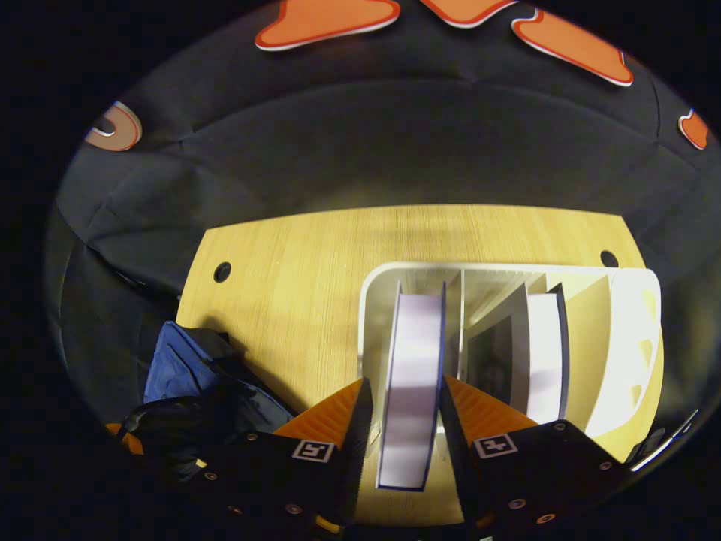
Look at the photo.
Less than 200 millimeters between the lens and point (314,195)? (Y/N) N
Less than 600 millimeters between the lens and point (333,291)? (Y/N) Y
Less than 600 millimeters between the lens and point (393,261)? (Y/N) Y
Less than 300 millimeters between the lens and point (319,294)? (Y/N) N
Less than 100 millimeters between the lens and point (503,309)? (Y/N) N
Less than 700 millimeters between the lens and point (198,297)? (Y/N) Y
